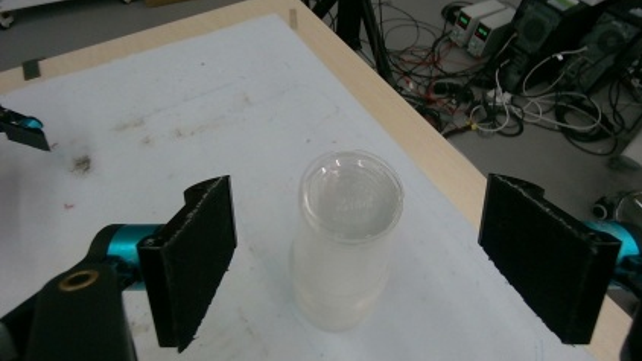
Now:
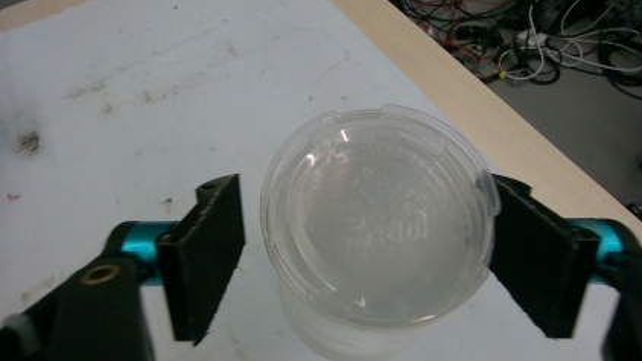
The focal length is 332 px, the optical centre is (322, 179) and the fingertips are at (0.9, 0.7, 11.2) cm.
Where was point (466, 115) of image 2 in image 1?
[427, 159]
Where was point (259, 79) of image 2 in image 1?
[268, 124]
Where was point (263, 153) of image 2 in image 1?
[271, 180]
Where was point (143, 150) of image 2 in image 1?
[175, 174]
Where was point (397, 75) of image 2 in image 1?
[375, 126]
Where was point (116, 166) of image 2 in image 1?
[153, 186]
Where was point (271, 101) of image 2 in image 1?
[277, 141]
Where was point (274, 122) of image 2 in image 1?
[279, 158]
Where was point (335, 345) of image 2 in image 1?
[324, 319]
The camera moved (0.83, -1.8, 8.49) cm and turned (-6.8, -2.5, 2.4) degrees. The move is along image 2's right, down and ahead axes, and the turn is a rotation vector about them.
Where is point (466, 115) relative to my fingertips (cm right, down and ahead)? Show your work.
Match in image 1: (427, 159)
Lens distortion: small
Corrected for the turn = (427, 159) rotated by (6.8, 2.5, -2.4) degrees = (443, 114)
Parallax in x = 443 − 466 = -23 px
Pixels from centre = 443 − 322 = 121 px
Depth = (focal length × move right − pixels from centre × move ahead) / parallax = (332 × 0.83 − 121 × 8.49) / (-23) = (275.56 − 1027.29) / (-23) = -751.73 / (-23) = 32.7 cm
Right of the camera = (x − centre x) × depth / focal length = (466 − 322) × 32.7 / 332 = 14.2 cm
Down from the camera = (y − centre y) × depth / focal length = (115 − 179) × 32.7 / 332 = -6.3 cm
Offset = (right, down, depth) − fingertips = (14.2, -6.3, 32.7) − (0.9, 0.7, 11.2) = (13.3, -7.0, 21.5) cm
Would closing now pinch that exact spot? no
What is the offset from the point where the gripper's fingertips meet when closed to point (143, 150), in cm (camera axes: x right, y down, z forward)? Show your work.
Match in image 1: (175, 174)
Lens distortion: small
Corrected for the turn = (175, 174) rotated by (6.8, 2.5, -2.4) degrees = (190, 141)
Parallax in x = 190 − 143 = 47 px
Pixels from centre = 190 − 322 = -132 px
Depth = (focal length × move right − pixels from centre × move ahead) / parallax = (332 × 0.83 − (-132) × 8.49) / 47 = (275.56 − (-1120.68)) / 47 = 1396.24 / 47 = 29.7 cm
Right of the camera = (x − centre x) × depth / focal length = (143 − 322) × 29.7 / 332 = -16.0 cm
Down from the camera = (y − centre y) × depth / focal length = (150 − 179) × 29.7 / 332 = -2.6 cm
Offset = (right, down, depth) − fingertips = (-16.0, -2.6, 29.7) − (0.9, 0.7, 11.2) = (-16.9, -3.3, 18.5) cm
Would closing now pinch that exact spot? no
